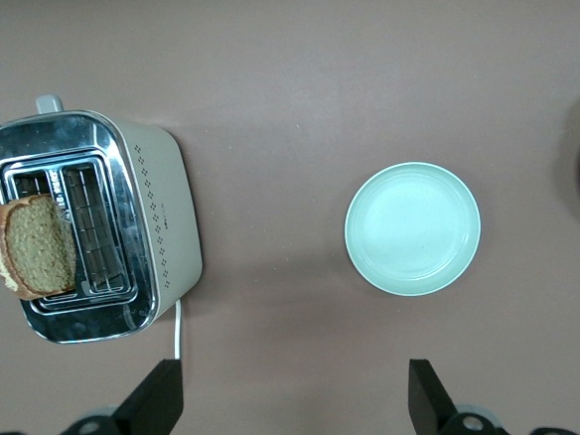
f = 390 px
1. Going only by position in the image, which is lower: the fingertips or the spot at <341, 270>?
In the image, the fingertips appear lower than the spot at <341, 270>.
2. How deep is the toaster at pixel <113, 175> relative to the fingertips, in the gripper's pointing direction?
Looks like 24.3 centimeters.
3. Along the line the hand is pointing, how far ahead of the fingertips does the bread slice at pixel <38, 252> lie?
About 23.0 centimeters, forward only.
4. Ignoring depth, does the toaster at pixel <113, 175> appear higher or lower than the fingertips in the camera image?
In the camera image, the toaster at pixel <113, 175> appears higher than the fingertips.
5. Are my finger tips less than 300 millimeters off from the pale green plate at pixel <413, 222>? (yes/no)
no
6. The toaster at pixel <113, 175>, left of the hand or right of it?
Going by the photo, left.
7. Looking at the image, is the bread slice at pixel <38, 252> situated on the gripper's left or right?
Hmm, left.
